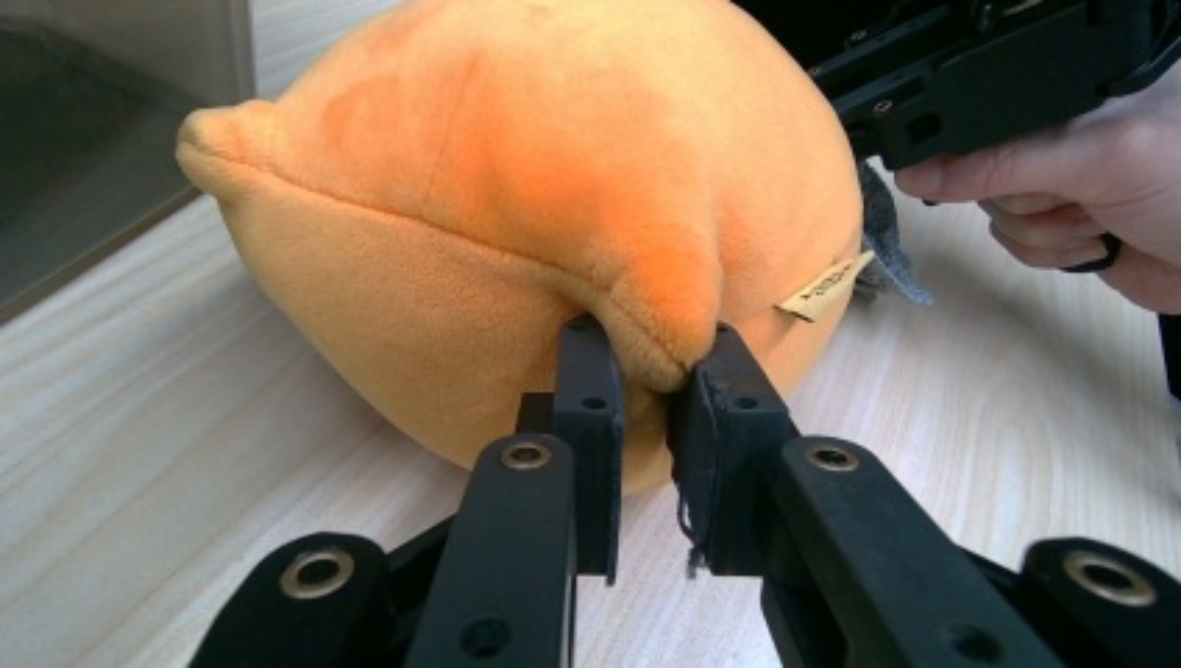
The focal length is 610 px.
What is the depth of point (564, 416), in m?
0.077
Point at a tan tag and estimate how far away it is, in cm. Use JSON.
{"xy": [809, 301], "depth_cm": 11.8}
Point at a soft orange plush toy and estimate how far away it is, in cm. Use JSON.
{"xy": [530, 162], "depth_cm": 11.3}
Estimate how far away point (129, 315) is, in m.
0.159
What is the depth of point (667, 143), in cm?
11.3
